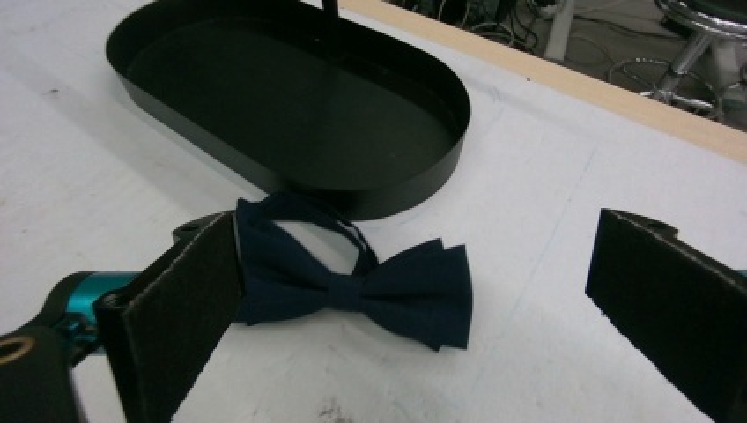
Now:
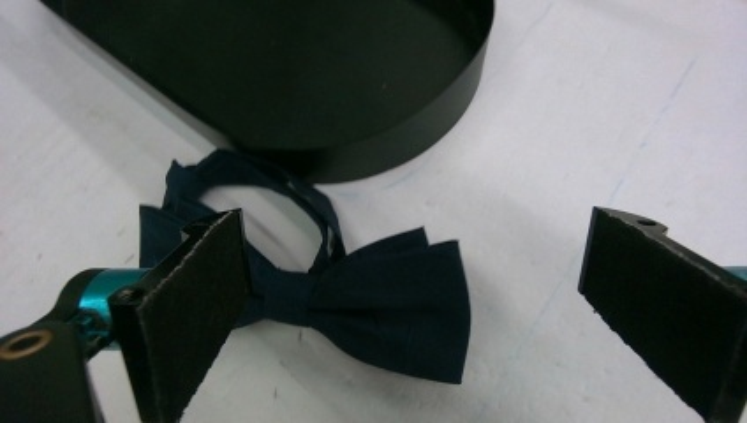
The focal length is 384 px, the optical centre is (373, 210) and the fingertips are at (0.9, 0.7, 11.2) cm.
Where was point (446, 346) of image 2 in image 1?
[457, 321]
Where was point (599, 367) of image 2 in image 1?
[556, 340]
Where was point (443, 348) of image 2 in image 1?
[454, 323]
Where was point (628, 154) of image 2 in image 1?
[561, 205]
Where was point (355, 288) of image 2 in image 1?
[395, 279]
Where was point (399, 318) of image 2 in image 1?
[424, 302]
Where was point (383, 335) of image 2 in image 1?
[413, 315]
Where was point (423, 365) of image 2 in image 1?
[441, 336]
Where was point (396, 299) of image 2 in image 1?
[423, 286]
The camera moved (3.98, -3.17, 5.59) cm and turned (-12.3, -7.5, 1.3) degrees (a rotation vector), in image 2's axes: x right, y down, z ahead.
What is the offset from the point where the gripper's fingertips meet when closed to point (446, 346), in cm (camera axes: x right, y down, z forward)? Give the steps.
In image 1: (457, 321)
Lens distortion: small
Without the rotation = (457, 321) rotated by (12.3, 7.5, -1.3) degrees = (509, 236)
Disparity in y = 236 − 346 = -110 px
Pixels from centre = 236 − 210 = 26 px
Depth = (focal length × move down − pixels from centre × move ahead) ÷ disparity = (384 × (-3.17) − 26 × 5.59) ÷ (-110) = (-1217.28 − 145.34) ÷ (-110) = -1362.62 ÷ (-110) = 12.4 cm
Right of the camera = (x − centre x) × depth ÷ focal length = (446 − 373) × 12.4 ÷ 384 = 2.4 cm
Down from the camera = (y − centre y) × depth ÷ focal length = (346 − 210) × 12.4 ÷ 384 = 4.4 cm
From the fingertips = (right, down, depth) − fingertips = (2.4, 4.4, 12.4) − (0.9, 0.7, 11.2) = (1.5, 3.7, 1.2) cm
Between the fingers? no
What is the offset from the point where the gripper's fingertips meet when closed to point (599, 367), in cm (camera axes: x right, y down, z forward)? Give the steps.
In image 1: (556, 340)
Lens distortion: small
Without the rotation = (556, 340) rotated by (12.3, 7.5, -1.3) degrees = (613, 254)
Disparity in y = 254 − 367 = -113 px
Pixels from centre = 254 − 210 = 44 px
Depth = (focal length × move down − pixels from centre × move ahead) ÷ disparity = (384 × (-3.17) − 44 × 5.59) ÷ (-113) = (-1217.28 − 245.96) ÷ (-113) = -1463.24 ÷ (-113) = 12.9 cm
Right of the camera ≈ 7.7 cm
Down from the camera ≈ 5.4 cm
From the fingertips = (right, down, depth) − fingertips = (7.7, 5.4, 12.9) − (0.9, 0.7, 11.2) = (6.8, 4.7, 1.7) cm
Between the fingers? no
